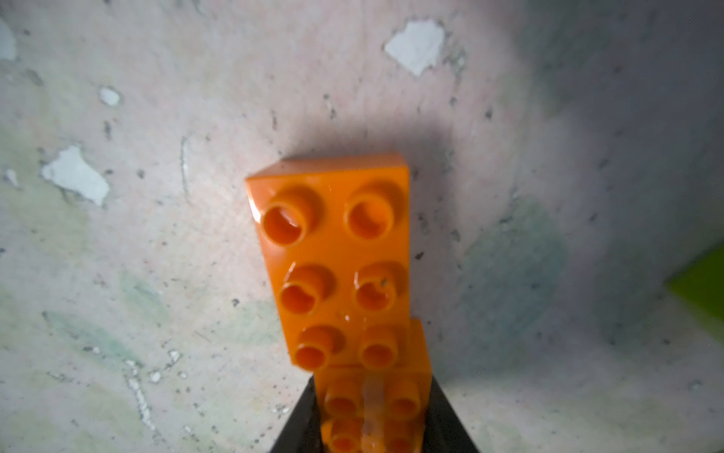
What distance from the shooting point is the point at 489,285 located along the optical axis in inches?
3.10

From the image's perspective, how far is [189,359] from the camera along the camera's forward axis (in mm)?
97

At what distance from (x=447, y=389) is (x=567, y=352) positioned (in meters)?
0.043

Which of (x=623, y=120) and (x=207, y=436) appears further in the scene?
(x=207, y=436)

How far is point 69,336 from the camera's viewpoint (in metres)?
0.095

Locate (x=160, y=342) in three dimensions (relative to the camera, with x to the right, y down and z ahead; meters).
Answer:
(-0.076, 0.037, 0.094)

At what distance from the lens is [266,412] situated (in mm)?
107

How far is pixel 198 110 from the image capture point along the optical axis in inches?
2.49

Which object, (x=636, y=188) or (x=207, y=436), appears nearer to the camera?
(x=636, y=188)

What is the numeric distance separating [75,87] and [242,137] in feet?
0.134

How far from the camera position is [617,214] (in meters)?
0.069

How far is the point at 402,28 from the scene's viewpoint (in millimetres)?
55

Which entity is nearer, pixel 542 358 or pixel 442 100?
pixel 442 100

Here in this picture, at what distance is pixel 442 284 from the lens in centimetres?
7.9

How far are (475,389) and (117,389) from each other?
0.145 meters

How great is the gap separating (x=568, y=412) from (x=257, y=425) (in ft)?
0.420

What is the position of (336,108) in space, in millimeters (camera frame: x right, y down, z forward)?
(-7, -28, 62)

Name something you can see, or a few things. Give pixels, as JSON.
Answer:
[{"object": "single brick", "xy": [336, 255]}]
